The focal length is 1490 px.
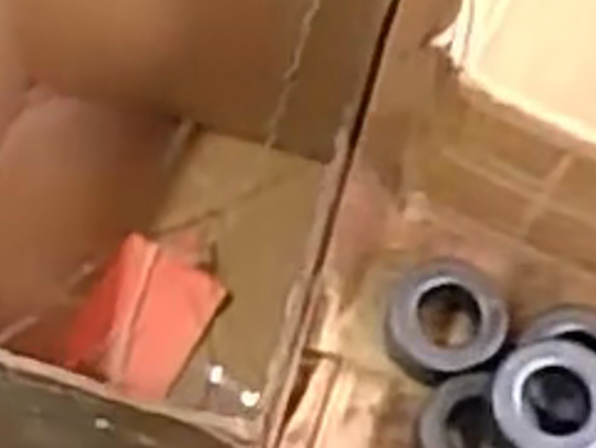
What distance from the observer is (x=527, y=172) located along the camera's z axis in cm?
70.7

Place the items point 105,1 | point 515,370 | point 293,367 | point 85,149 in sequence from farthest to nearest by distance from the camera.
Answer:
point 85,149
point 105,1
point 293,367
point 515,370

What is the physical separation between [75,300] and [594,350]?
48.8cm

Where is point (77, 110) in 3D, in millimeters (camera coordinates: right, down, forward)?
(-177, -91, 1189)

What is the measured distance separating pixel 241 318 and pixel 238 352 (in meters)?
0.03

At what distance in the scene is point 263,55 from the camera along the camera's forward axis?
1.08 meters

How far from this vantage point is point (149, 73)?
1.16 m

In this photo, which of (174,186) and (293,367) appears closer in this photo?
(293,367)

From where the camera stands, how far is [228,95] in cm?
114.7

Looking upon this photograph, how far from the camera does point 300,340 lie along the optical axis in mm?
819

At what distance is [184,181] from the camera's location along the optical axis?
1.16m

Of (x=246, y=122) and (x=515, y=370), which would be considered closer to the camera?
(x=515, y=370)

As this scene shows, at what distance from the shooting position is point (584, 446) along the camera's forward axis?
728 mm

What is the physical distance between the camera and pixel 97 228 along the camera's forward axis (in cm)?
113.9

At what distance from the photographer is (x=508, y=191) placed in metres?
0.74

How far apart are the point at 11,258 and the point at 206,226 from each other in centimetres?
15.1

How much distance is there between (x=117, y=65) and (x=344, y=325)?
0.42m

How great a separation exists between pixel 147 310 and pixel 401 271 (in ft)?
1.11

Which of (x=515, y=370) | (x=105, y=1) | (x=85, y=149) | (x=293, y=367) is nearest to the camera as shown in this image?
(x=515, y=370)

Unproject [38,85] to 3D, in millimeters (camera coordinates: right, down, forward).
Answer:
(-209, -112, 1192)

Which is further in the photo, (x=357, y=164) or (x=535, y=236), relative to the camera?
(x=357, y=164)

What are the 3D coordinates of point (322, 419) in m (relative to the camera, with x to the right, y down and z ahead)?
(0.013, 0.104, 0.798)

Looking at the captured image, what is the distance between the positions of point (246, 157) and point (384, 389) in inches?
16.07
